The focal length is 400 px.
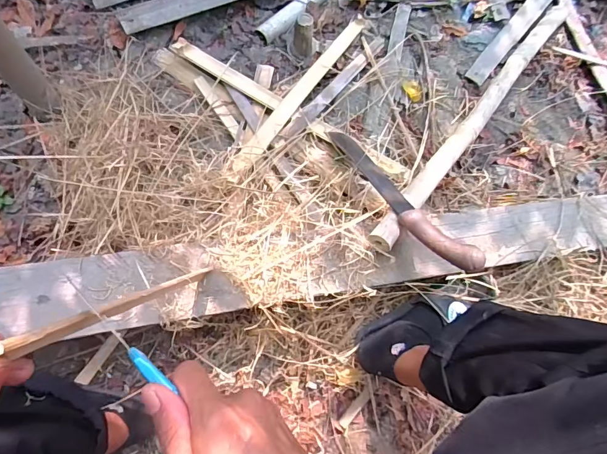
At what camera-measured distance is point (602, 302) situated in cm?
77.1

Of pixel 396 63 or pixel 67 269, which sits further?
pixel 396 63

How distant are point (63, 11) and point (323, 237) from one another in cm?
82.9

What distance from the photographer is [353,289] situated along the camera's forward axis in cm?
62.5

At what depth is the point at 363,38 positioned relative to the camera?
94.4 cm

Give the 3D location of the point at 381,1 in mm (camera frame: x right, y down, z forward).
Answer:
(199, -578, 1016)

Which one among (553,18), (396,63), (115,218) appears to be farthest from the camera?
(553,18)

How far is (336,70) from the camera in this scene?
3.038 ft

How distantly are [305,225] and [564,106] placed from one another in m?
0.77

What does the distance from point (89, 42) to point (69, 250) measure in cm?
49.9

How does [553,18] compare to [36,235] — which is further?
[553,18]

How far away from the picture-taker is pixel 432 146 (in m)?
0.89

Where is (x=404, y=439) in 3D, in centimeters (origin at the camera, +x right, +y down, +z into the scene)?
(17.1, 36.4, 71.0)

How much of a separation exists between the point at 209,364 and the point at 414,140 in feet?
2.03

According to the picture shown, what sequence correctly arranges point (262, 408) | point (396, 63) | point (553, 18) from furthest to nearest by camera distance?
1. point (553, 18)
2. point (396, 63)
3. point (262, 408)

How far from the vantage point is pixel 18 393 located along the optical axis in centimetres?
43.4

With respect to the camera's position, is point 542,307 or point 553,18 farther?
point 553,18

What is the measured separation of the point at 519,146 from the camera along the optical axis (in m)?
0.92

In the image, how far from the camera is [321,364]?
0.71 m

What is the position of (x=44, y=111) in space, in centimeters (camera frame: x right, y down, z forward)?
(-50.5, -22.6, 75.1)

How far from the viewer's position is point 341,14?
996 millimetres

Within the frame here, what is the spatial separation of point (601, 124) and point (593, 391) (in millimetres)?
873

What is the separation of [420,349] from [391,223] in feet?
0.61
